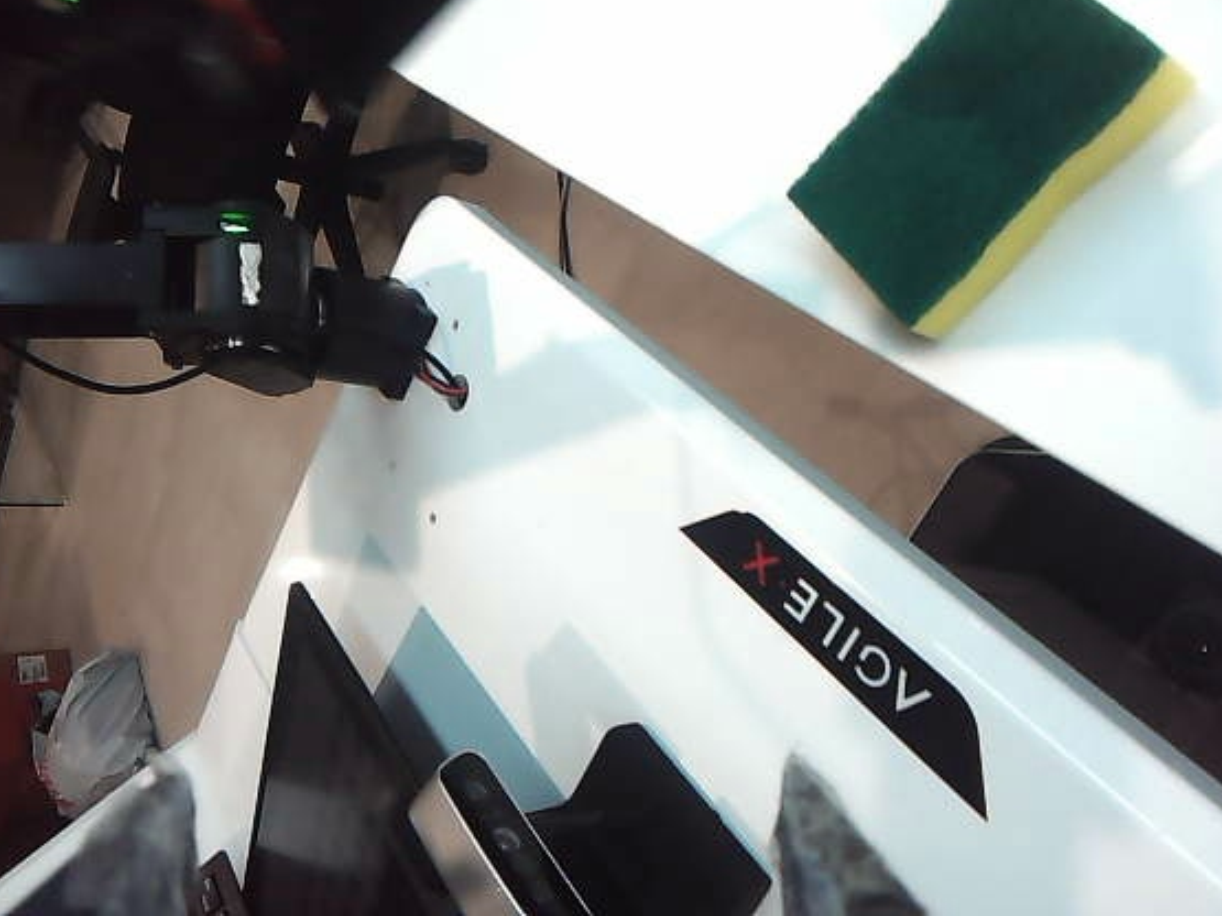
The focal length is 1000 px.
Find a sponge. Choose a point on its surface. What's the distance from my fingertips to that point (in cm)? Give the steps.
Where the fingertips would meet: pixel (491, 774), depth: about 9.6 cm
Sponge: pixel (1029, 89), depth: about 29.6 cm
Forward = object depth - fingertip depth = 29.6 - 9.6 = 20.0 cm
Right of the fingertips: about 14.0 cm
Down from the fingertips: about -12.4 cm
Distance = sqrt(forward^2 + right^2 + down^2) = sqrt(20.0^2 + 14.0^2 + (-12.4)^2) = 27.4 cm
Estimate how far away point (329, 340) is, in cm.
52.1
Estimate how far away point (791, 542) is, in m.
0.378
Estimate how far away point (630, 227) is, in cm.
158.4
